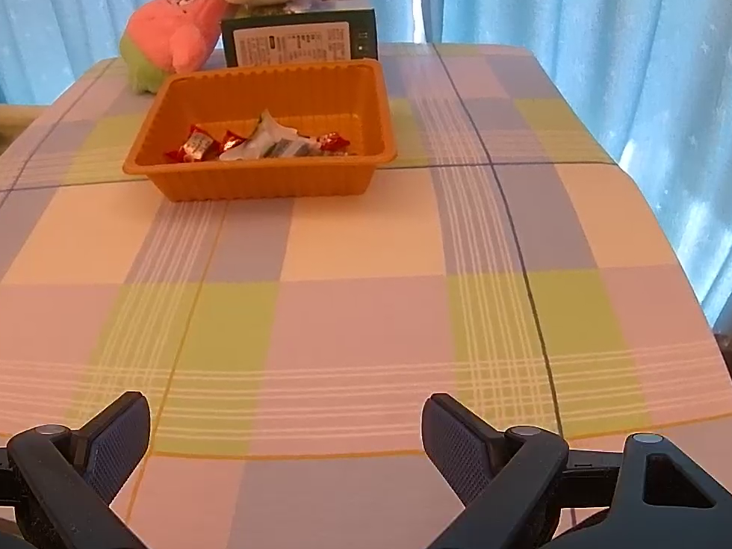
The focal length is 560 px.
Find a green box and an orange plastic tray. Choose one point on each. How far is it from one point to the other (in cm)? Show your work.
Green box: pixel (331, 23), depth: about 66.9 cm
Orange plastic tray: pixel (318, 97), depth: about 67.1 cm
Difference in the image plane: about 10.4 cm
Depth difference = 67.1 - 66.9 = 0.2 cm
Distance = sqrt(difference in the image plane^2 + depth difference^2) = sqrt(10.4^2 + 0.2^2) = 10.4 cm
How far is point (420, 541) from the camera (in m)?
0.30
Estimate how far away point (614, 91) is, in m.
0.86
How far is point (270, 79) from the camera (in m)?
0.66
